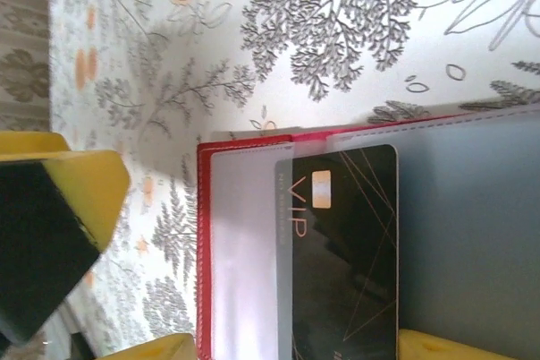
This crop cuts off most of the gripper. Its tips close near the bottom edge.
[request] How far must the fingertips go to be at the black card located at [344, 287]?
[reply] 0.9 in
